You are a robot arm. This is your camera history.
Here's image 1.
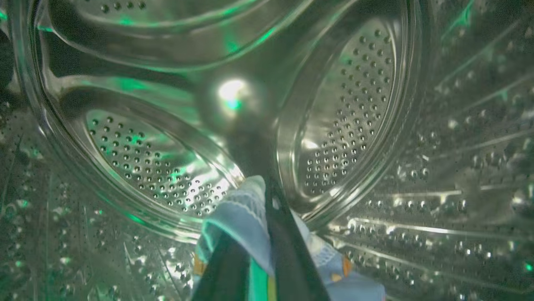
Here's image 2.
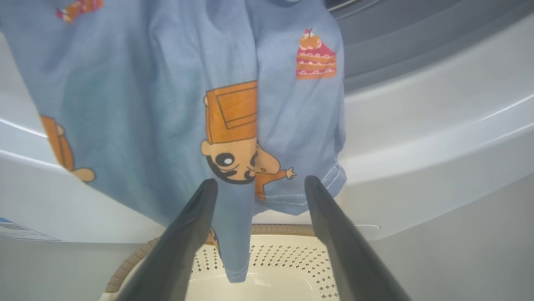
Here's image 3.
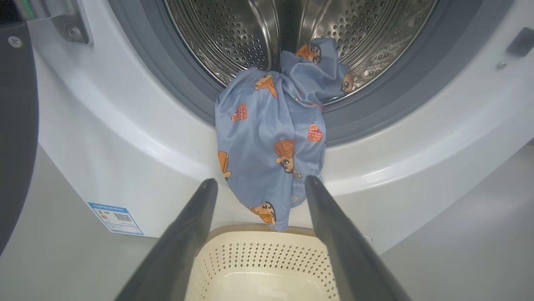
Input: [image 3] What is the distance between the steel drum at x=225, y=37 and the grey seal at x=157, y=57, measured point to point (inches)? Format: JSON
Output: {"estimate_in": 15.0}
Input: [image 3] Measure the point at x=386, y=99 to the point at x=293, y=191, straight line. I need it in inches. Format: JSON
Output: {"estimate_in": 6.1}
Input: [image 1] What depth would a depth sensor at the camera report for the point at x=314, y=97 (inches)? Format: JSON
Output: {"estimate_in": 11.7}
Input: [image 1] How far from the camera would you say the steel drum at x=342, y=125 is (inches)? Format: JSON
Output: {"estimate_in": 12.8}
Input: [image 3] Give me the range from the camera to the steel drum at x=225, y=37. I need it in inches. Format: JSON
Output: {"estimate_in": 20.0}
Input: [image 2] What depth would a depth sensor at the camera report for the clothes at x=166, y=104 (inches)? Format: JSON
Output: {"estimate_in": 3.5}
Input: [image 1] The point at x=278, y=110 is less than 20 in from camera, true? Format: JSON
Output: {"estimate": true}
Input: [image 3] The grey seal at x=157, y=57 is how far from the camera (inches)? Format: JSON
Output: {"estimate_in": 7.5}
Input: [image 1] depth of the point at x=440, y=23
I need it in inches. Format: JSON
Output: {"estimate_in": 9.4}
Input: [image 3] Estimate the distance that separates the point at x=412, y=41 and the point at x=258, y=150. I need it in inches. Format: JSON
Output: {"estimate_in": 9.2}
